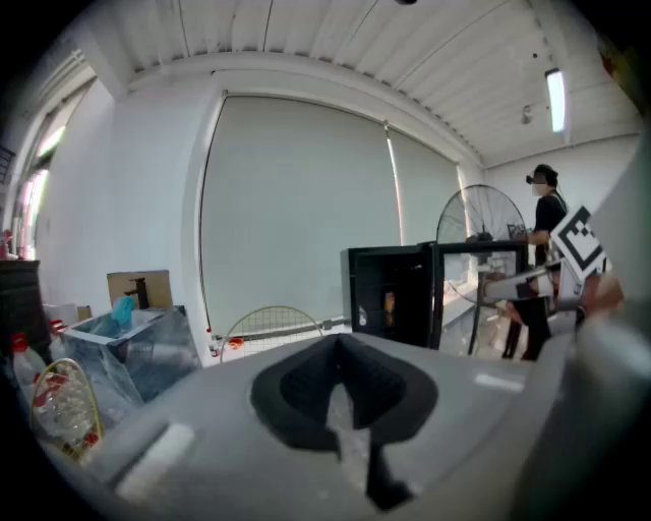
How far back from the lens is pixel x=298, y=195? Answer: I'd estimate 102.9 cm.
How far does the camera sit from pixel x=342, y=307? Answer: Close to 118.8 cm.
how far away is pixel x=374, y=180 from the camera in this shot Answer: 124.3 cm, roughly.
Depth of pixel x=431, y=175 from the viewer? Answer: About 153.2 cm.
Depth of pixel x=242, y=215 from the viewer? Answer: Roughly 91.2 cm.
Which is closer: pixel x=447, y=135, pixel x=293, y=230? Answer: I'd say pixel x=293, y=230.
